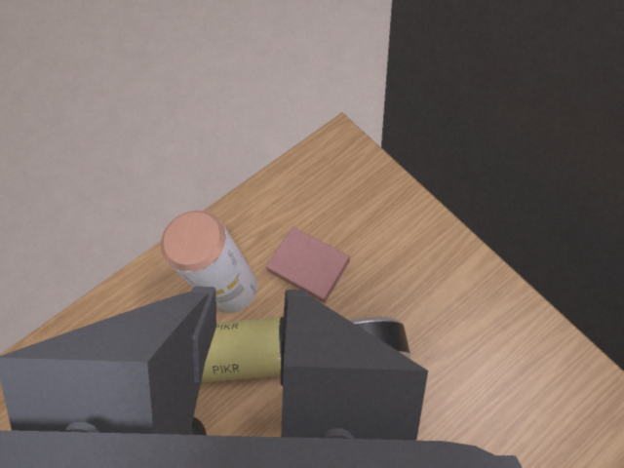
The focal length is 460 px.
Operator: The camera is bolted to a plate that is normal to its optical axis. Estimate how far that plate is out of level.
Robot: Roughly 25 degrees
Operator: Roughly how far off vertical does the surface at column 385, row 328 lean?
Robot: Roughly 57 degrees
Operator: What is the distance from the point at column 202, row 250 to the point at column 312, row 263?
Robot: Roughly 6 inches
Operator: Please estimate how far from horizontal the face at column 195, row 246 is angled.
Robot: Roughly 0 degrees
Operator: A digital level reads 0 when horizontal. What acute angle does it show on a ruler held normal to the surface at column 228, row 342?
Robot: Roughly 86 degrees
